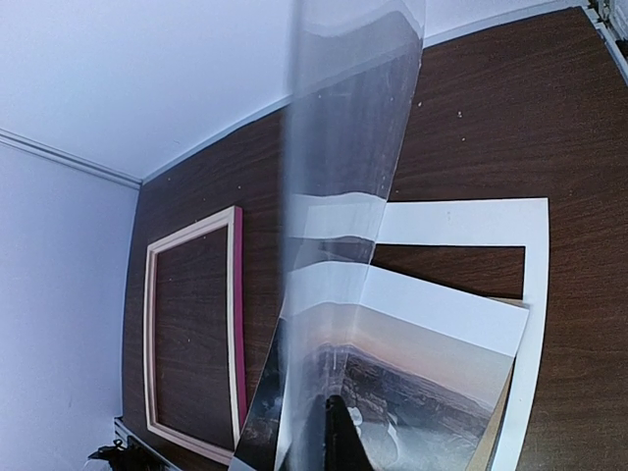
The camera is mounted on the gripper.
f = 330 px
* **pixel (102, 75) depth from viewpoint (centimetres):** 48.1
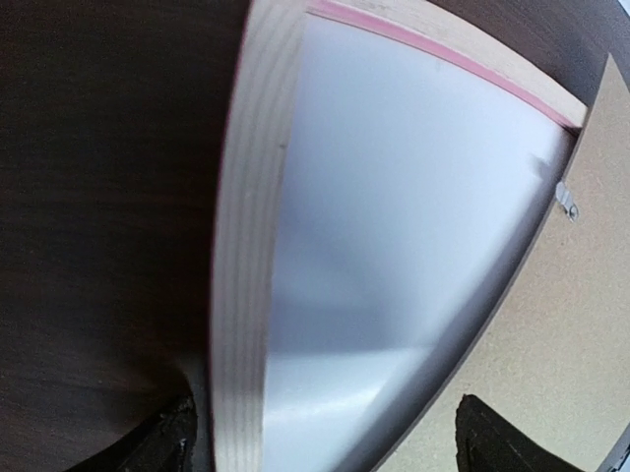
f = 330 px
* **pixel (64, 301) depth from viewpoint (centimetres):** 7.7
